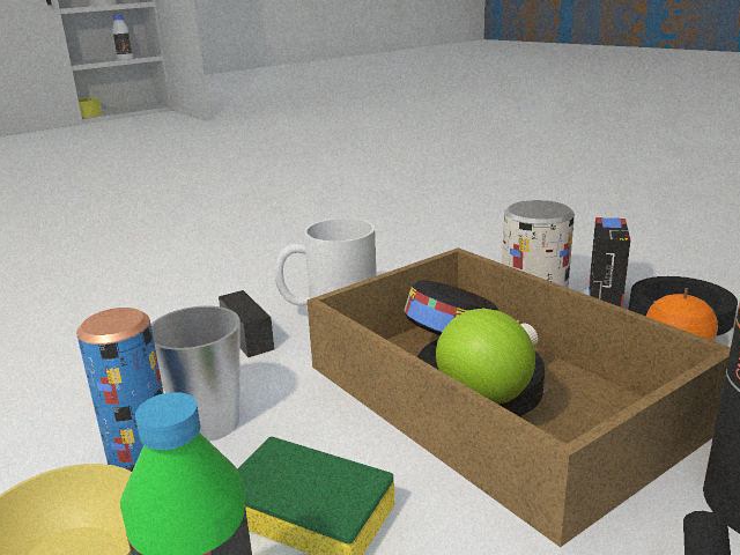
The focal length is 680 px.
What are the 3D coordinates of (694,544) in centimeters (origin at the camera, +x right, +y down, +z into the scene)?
(17.1, 14.1, 37.1)

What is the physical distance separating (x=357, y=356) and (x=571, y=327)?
20.7cm

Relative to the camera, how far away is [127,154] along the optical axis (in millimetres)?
1627

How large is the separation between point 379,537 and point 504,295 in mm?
318

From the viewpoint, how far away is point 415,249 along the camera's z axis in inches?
37.99

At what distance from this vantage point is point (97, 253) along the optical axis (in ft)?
3.29

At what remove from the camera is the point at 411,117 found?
1.87 metres

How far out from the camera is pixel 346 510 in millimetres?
453

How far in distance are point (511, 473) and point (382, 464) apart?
10.9 cm

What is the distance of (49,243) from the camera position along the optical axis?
105.4 centimetres

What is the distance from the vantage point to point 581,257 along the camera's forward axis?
914 millimetres

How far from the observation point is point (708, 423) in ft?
1.79

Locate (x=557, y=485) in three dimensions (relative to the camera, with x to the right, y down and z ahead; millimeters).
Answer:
(120, 133, 444)

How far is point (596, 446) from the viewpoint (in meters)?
0.45

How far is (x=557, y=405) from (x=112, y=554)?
37.9 centimetres

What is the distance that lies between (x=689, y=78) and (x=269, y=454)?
217.2 centimetres

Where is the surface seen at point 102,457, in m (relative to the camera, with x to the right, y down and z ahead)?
(-0.225, 0.151, 0.556)

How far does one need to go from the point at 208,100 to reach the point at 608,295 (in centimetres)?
193.5
